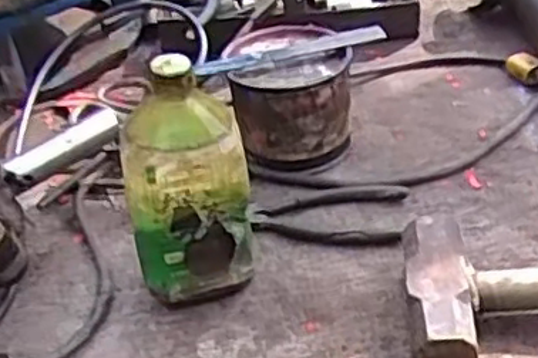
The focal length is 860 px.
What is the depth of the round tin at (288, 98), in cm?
86.2
